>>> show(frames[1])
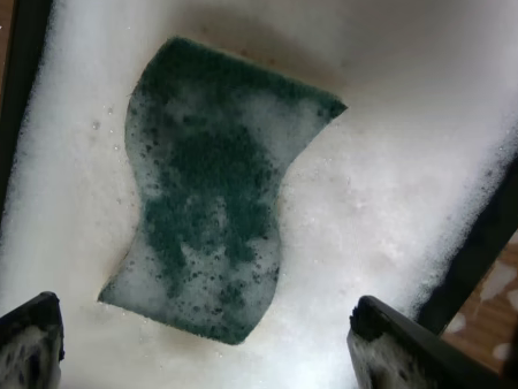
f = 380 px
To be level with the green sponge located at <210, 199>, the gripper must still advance 0.064 m.
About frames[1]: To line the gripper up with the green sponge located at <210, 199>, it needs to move 0.002 m right.
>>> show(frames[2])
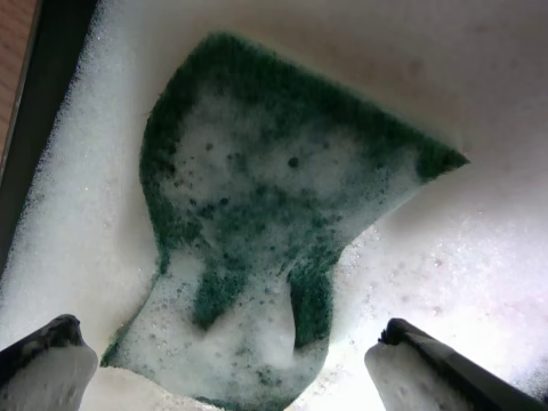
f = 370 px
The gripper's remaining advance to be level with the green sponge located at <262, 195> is 0.027 m.
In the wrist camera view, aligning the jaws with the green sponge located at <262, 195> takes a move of 0.010 m right and 0.028 m up.
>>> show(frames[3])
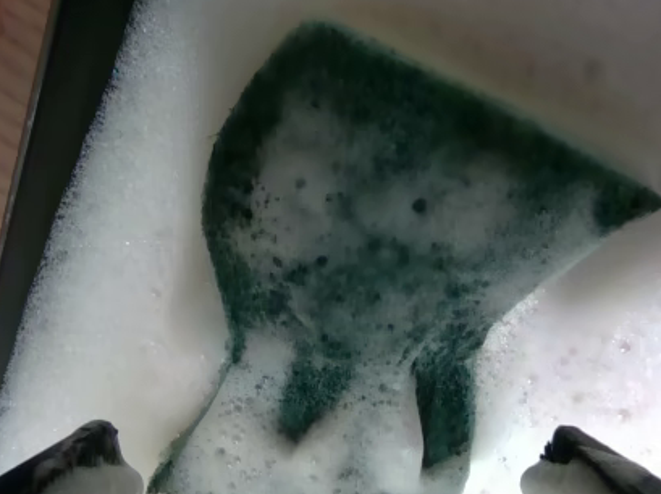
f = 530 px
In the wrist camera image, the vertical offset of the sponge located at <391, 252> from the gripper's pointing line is 0.028 m up.
